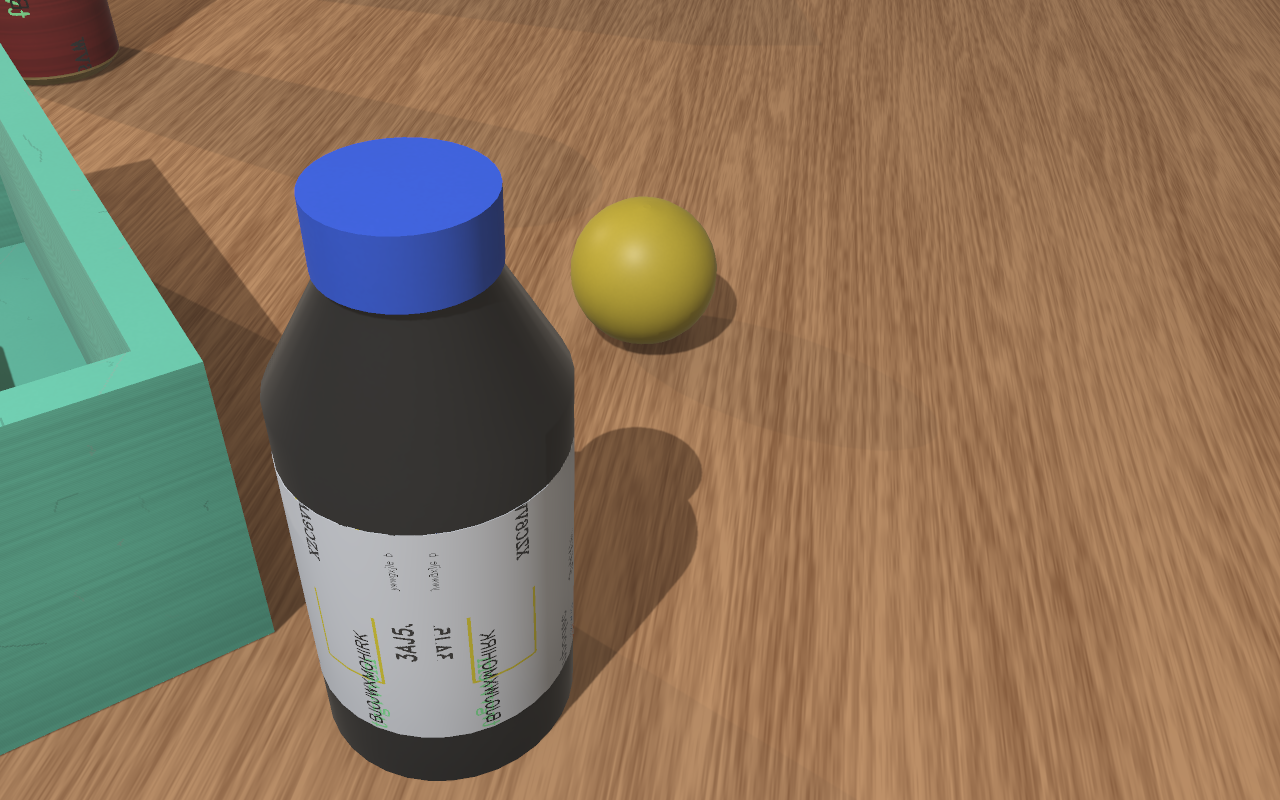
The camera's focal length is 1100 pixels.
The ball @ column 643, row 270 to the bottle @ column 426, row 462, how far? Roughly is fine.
147 mm.

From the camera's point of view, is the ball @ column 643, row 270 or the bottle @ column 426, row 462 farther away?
The ball.

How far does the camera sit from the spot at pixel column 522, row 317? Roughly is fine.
174 mm.

